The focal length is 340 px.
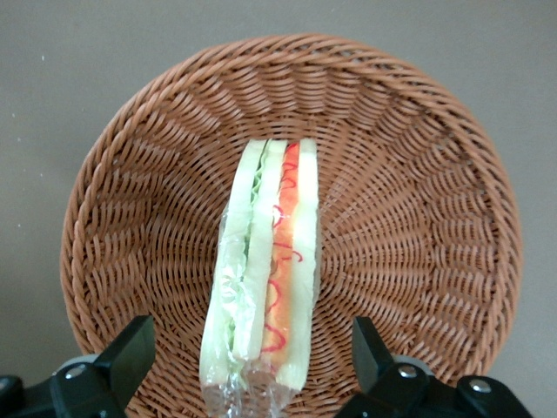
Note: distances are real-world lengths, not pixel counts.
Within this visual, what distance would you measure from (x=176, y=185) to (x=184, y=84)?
3.10 inches

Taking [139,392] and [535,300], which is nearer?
[139,392]

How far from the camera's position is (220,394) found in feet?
0.470

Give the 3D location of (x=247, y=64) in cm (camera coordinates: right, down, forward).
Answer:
(-1.9, -8.5, 19.2)

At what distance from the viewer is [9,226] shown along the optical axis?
258 mm

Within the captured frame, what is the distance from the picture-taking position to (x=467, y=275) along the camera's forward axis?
235 millimetres

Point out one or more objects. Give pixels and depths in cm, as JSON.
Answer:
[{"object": "reddish-brown wicker basket", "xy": [417, 192], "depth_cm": 25.1}, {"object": "sandwich", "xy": [265, 279], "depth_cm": 16.5}]

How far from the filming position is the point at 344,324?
10.38 inches

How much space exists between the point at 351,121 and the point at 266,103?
0.202 feet

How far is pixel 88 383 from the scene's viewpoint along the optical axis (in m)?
0.099

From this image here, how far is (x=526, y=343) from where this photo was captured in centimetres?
28.5

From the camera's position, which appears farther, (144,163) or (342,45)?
(144,163)

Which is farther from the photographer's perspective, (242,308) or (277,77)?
(277,77)

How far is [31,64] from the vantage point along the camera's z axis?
241 millimetres

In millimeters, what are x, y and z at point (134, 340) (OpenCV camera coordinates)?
(-56, 48, 128)

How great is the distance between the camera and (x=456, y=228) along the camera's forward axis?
9.35 inches

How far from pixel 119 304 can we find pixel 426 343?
0.226 meters

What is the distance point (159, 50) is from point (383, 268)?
23.0 cm
